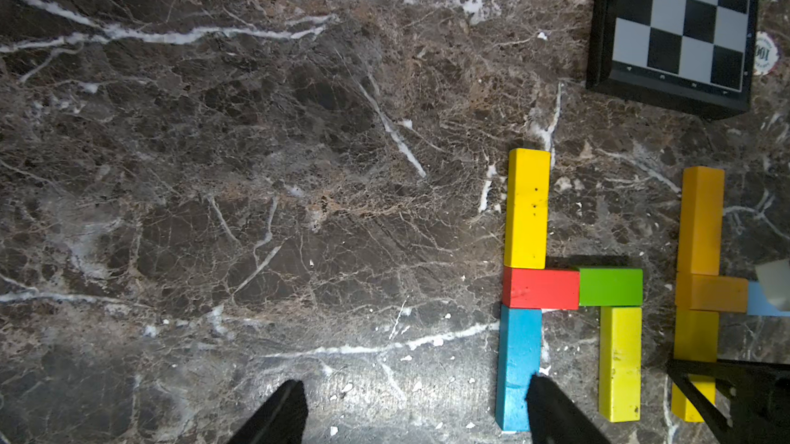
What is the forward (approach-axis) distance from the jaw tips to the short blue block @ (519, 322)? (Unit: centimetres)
12.2 centimetres.
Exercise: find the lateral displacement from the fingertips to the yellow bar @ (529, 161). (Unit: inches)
3.7 inches to the right.
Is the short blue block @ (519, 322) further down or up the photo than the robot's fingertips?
Up.
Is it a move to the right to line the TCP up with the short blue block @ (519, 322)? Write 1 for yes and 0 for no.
1
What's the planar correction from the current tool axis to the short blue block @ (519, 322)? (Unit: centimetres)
8.5 centimetres to the right, 9.4 centimetres down.
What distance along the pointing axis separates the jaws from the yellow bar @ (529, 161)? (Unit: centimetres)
18.0 centimetres.
